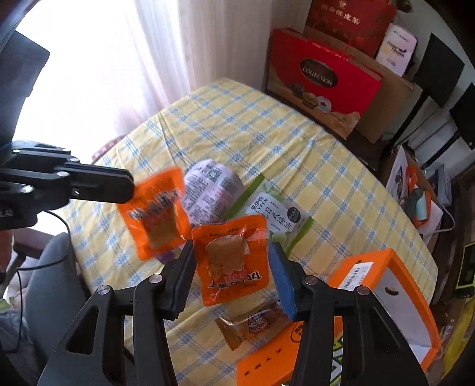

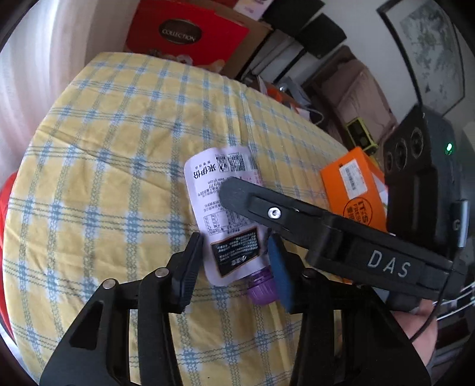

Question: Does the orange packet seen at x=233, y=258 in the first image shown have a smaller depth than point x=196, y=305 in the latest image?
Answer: no

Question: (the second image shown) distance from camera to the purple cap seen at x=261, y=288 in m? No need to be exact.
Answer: 0.11 m

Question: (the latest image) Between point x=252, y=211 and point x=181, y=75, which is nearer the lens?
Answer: point x=252, y=211

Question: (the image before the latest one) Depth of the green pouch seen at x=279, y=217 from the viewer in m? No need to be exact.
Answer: 0.18 m

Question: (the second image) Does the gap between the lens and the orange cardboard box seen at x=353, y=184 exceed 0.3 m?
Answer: no

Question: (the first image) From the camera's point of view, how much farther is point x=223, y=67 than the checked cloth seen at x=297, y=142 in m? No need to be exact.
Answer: 0.09 m

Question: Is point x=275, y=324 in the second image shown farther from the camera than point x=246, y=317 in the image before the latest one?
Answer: no

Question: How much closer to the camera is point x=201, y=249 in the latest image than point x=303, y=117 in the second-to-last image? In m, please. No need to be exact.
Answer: 0.14 m

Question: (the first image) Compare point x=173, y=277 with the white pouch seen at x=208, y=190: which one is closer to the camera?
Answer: point x=173, y=277

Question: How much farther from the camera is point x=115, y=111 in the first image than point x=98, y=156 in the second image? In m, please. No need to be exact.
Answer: 0.28 m

